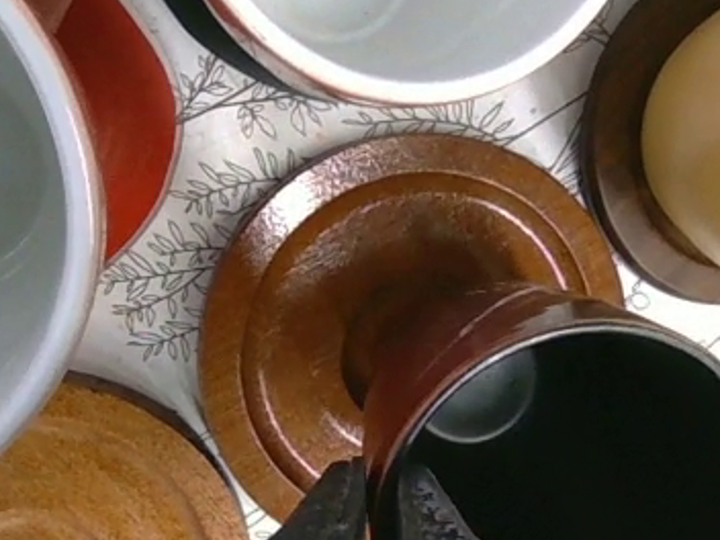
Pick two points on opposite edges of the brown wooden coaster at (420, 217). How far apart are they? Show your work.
True size ≈ 10.1 cm
Opposite edges: (203, 400), (551, 178)
Apparent size = √((551 − 203)² + (400 − 178)²) = 413 px
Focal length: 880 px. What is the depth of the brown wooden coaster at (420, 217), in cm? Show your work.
Distance = focal length × true size ÷ apparent size = 880 × 10.1 ÷ 413 = 21.5 cm
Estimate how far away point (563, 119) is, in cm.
22.1
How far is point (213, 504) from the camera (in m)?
0.22
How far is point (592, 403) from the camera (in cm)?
20.0
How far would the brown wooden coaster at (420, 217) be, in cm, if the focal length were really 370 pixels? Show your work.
Distance = focal length × true size ÷ apparent size = 370 × 10.1 ÷ 413 = 9.0 cm
